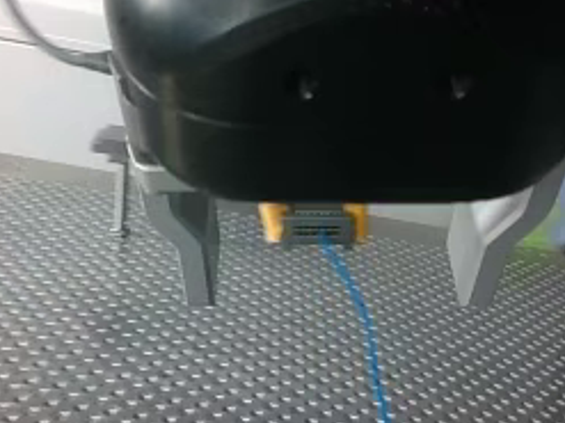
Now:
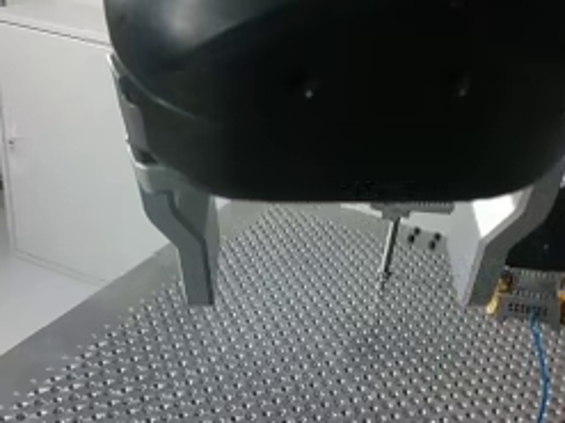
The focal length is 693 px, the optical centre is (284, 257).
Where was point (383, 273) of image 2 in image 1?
[119, 232]
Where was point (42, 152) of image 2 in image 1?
out of view
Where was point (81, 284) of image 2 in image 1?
out of view
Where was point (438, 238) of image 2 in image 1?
hidden
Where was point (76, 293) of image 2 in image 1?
out of view
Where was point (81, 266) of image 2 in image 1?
out of view
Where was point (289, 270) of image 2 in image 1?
out of view
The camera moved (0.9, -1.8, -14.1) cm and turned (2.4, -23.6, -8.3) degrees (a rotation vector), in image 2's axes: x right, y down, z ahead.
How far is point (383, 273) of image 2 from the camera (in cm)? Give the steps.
Match in image 1: (119, 232)
Lens distortion: small
Corrected for the turn = (119, 232) rotated by (-2.4, 23.6, 8.3) degrees = (411, 259)
Disparity in x = 411 - 383 = 28 px
Pixels from centre = 411 - 284 = 127 px
Depth = (focal length * move right - pixels from centre * move ahead) / disparity = (693 * 0.9 - 127 * (-14.1)) / 28 = (623.7 - (-1790.7)) / 28 = 2414.4 / 28 = 86.2 cm
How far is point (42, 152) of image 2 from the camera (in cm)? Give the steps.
Match in image 1: out of view, so can't triangulate
Depth: about 185.5 cm
